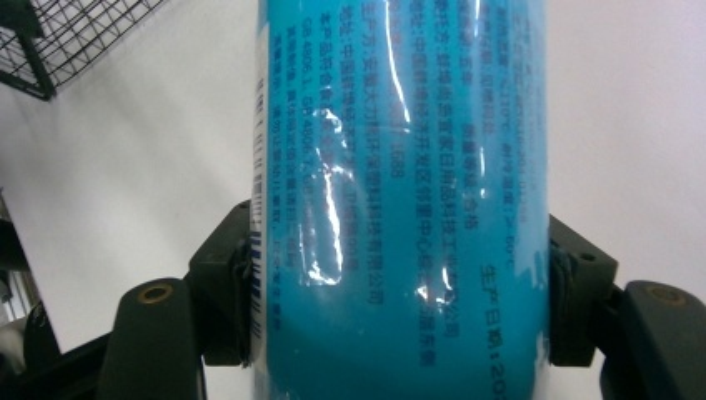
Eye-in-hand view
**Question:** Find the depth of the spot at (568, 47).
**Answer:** 15.6 centimeters

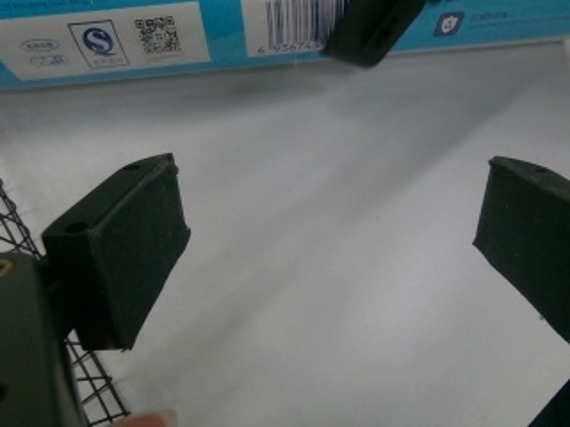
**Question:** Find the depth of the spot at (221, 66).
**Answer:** 17.4 centimeters

